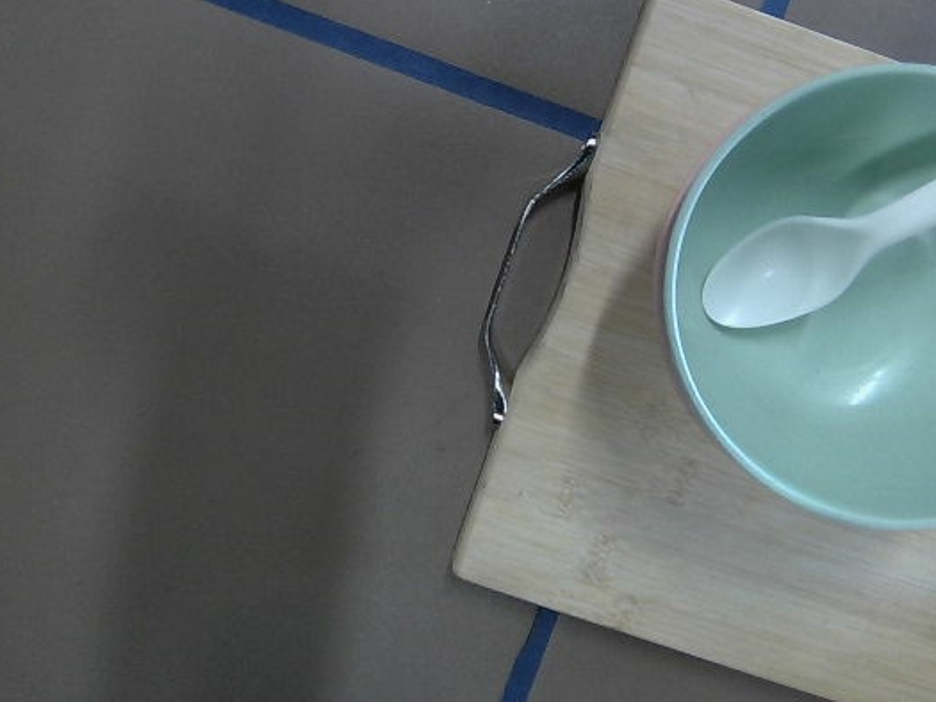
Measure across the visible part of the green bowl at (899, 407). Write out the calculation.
True size ~ 13.3 cm
Edge pixels: (860, 68), (860, 524)
Size in the image = 524 - 68 = 456 px
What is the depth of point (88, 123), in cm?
31.3
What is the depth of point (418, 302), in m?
0.318
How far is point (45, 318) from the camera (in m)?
0.315
